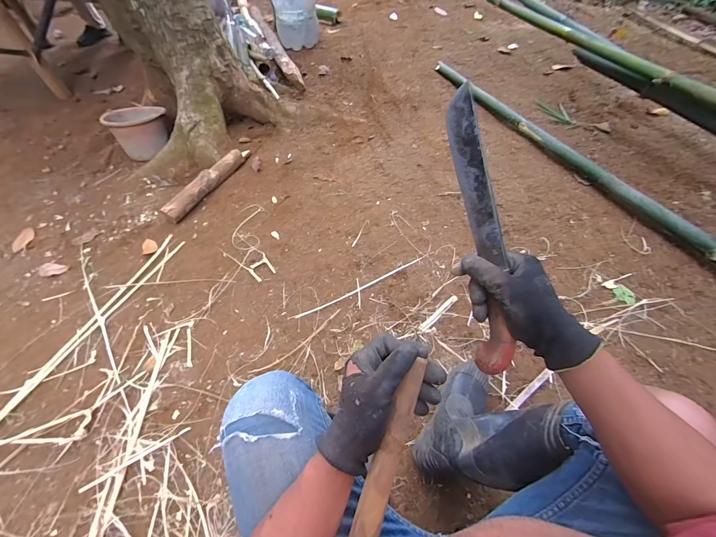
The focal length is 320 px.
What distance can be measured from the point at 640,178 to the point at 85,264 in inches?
78.17

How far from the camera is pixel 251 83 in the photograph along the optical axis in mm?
1551

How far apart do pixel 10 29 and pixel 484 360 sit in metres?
2.507

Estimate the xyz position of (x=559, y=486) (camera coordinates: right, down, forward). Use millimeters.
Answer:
(262, 283, 411)

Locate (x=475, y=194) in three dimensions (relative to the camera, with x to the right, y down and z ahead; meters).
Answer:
(0.140, -0.089, 0.378)

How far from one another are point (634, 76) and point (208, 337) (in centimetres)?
162.5

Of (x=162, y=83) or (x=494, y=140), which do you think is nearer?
(x=494, y=140)

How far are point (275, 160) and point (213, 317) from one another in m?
0.778

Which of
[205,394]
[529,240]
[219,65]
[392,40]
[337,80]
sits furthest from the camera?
[392,40]

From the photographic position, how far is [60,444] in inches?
31.11

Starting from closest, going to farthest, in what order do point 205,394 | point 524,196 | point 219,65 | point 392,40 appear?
point 205,394 → point 524,196 → point 219,65 → point 392,40

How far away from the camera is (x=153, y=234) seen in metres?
1.218

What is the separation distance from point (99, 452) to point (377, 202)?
3.445 feet

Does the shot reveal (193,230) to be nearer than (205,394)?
No

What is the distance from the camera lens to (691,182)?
1033 millimetres

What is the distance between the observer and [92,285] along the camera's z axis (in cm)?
107.6

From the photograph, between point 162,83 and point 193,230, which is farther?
point 162,83

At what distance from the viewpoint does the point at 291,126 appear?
5.094 ft

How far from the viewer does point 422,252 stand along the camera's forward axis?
1005 millimetres

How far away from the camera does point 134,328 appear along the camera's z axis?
3.181 ft

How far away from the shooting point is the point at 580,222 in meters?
1.014

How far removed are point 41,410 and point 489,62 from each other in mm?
2299

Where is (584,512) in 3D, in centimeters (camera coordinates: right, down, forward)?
(26.9, 28.9, 37.5)
